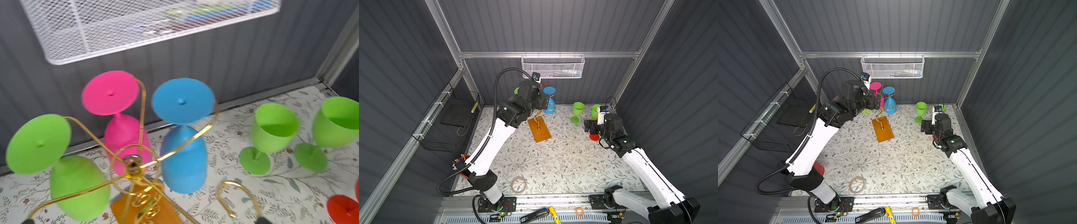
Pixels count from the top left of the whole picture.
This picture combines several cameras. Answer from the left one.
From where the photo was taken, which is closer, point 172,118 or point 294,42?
point 172,118

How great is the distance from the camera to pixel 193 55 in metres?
0.571

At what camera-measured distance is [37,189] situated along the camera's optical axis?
1.737ft

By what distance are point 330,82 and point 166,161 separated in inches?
28.66

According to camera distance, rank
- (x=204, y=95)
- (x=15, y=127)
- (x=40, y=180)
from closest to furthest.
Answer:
(x=204, y=95), (x=15, y=127), (x=40, y=180)

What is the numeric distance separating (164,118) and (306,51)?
631 mm

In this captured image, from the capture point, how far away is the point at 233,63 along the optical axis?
646 mm

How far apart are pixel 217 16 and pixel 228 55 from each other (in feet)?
0.841

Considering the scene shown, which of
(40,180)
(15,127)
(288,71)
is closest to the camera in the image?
(15,127)

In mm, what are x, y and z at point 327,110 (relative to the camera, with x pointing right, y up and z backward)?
(317, 5, -539)

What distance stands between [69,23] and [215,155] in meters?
0.480

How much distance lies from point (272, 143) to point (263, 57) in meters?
0.290

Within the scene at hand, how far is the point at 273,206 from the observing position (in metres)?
0.547

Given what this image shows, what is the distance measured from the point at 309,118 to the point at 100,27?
64.4 centimetres

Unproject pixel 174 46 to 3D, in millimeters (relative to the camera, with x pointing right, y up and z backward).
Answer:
(-15, 149, -529)

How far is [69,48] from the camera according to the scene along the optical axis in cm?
29.3

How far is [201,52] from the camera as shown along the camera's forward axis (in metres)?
0.573

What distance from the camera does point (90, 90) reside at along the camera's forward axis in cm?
27.9

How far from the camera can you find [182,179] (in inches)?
13.53

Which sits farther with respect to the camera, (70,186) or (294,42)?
(294,42)

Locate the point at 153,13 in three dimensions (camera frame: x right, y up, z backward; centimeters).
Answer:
(-4.1, 14.4, -33.4)

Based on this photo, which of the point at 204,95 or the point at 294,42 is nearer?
the point at 204,95

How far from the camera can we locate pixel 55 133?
237mm
